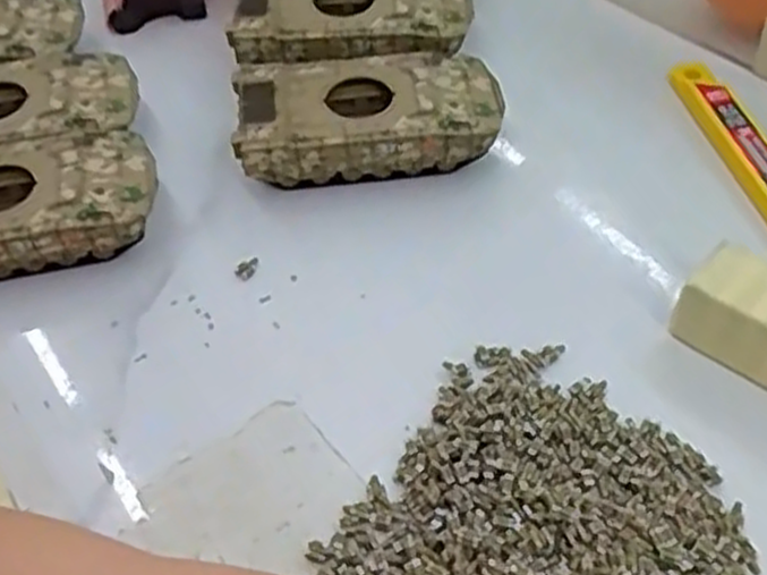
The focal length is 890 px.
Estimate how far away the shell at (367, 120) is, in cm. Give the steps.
Edge pixels: (234, 132), (504, 114)
Real span ≈ 10.2 cm
Span in the image = √((504 − 234)² + (132 − 114)²) = 271 px
Depth = focal length × real span / span in the image = 890 × 10.2 / 271 = 33.5 cm
